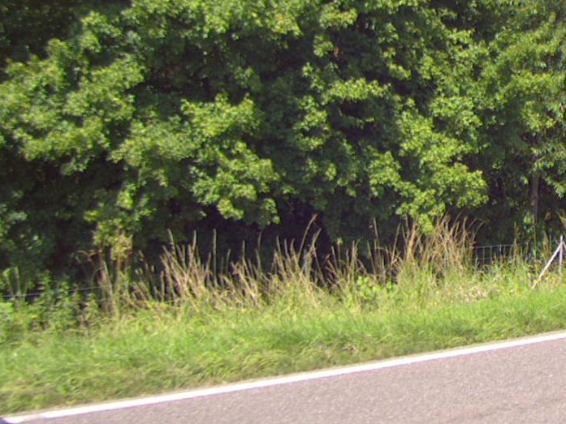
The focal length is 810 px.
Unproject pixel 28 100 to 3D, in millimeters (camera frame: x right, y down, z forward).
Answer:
(-2967, -1282, 10030)

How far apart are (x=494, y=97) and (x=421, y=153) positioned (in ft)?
6.42

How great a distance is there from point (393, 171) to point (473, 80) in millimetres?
3076

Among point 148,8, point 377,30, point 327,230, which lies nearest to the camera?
point 148,8

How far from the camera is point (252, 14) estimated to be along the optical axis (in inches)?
363

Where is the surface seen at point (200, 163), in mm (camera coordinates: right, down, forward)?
(-1032, -617, 10719)

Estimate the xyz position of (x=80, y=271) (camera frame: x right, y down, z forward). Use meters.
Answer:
(-3.21, 0.92, 13.75)

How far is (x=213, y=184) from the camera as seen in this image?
9.98 m

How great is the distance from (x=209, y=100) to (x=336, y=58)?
1881mm

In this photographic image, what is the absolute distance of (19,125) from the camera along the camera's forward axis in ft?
33.5

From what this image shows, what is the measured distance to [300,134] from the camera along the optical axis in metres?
10.5

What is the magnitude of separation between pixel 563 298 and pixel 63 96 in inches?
246

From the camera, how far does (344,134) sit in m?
11.4

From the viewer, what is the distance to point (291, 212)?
1416 centimetres

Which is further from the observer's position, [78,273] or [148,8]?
[78,273]

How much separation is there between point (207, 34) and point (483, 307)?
183 inches

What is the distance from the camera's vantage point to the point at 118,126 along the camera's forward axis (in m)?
10.0

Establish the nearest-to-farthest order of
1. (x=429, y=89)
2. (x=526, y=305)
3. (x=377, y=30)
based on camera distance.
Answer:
(x=526, y=305)
(x=377, y=30)
(x=429, y=89)

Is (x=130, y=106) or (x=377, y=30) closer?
(x=130, y=106)

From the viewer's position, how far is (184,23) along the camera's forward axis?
10.4 m

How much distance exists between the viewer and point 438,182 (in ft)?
38.2

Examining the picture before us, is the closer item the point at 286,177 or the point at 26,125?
the point at 26,125

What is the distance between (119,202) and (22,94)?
1.66 metres
